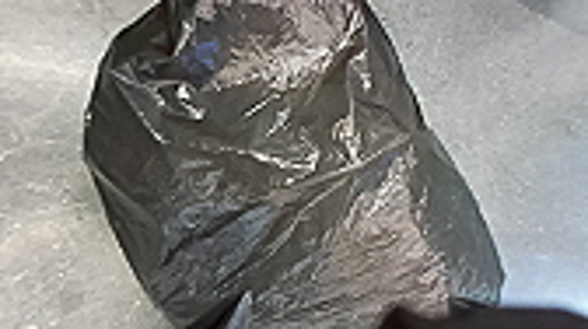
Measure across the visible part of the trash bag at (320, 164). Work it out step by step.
Physical size ≈ 25.8 cm
Edge pixels: (89, 164), (453, 164)
Size in pixels = 453 − 89 = 364 px
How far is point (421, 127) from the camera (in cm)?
22.9
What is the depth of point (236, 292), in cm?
21.4
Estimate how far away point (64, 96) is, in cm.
30.5
